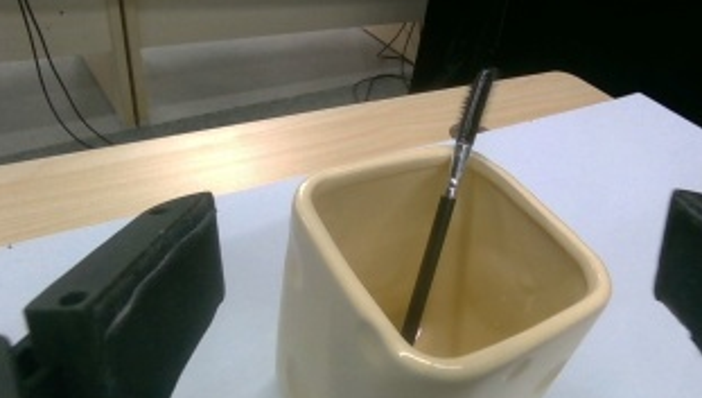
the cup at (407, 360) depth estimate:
111 millimetres
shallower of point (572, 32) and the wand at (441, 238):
the wand at (441, 238)
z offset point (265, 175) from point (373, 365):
236 millimetres
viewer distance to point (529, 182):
368 millimetres
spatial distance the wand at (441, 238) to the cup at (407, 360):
78 millimetres
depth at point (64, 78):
1335 millimetres
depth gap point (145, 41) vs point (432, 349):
1100 millimetres
